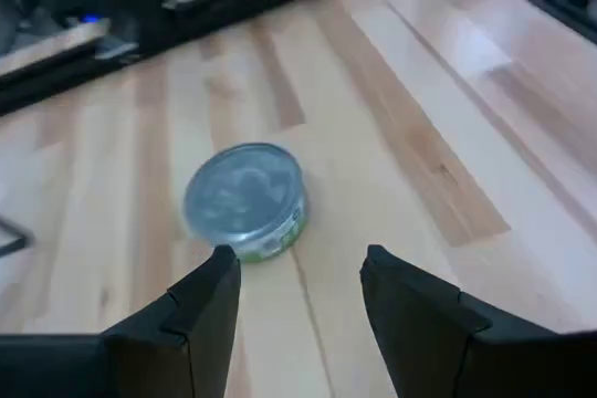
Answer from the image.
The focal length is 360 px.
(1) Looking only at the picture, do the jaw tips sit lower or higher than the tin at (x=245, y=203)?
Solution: lower
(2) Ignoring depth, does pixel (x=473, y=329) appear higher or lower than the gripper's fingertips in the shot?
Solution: lower
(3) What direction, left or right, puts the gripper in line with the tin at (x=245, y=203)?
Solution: left
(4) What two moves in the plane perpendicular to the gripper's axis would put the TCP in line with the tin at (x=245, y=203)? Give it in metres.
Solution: left by 0.024 metres; down by 0.027 metres
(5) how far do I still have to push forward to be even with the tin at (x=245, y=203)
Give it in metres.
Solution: 0.127 metres
